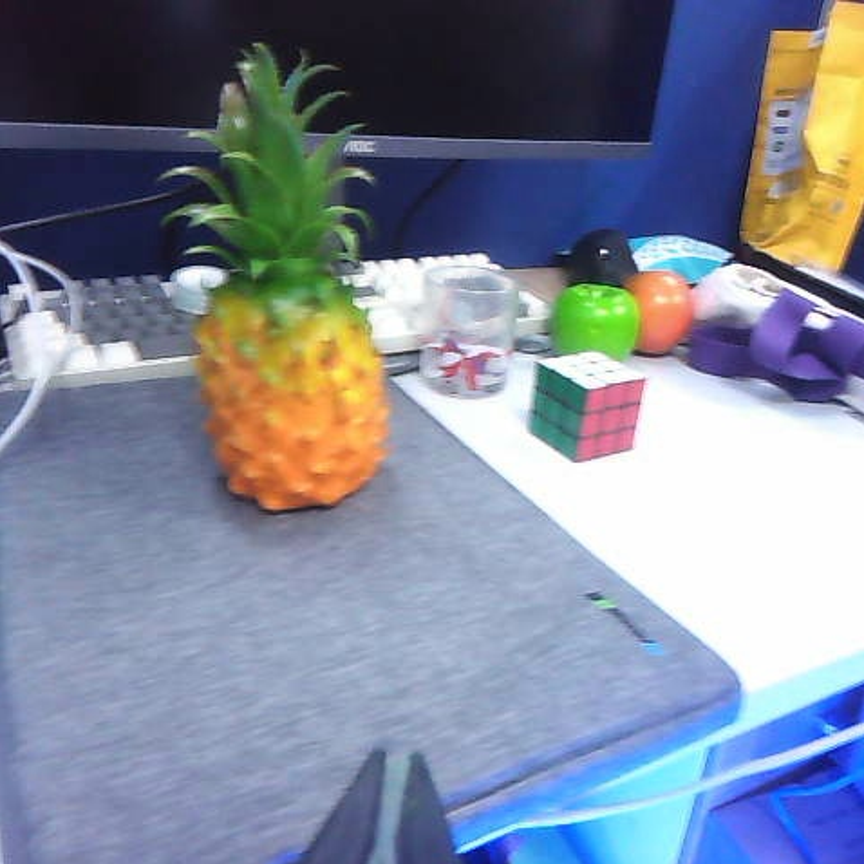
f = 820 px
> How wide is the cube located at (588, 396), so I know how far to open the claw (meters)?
0.075 m.
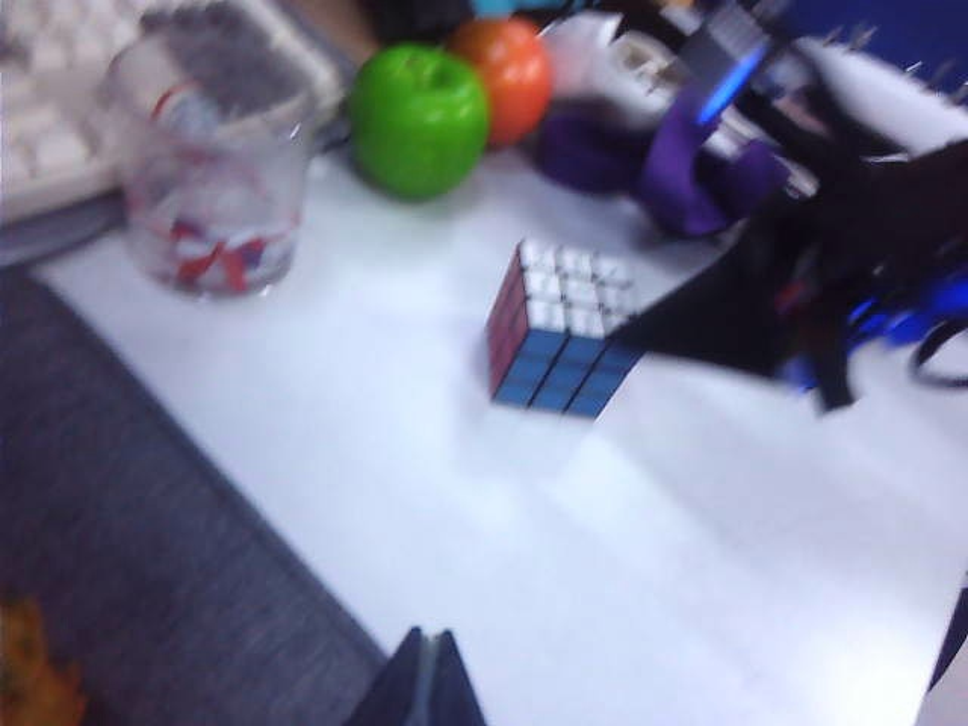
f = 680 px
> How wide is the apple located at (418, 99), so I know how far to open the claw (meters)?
0.075 m.
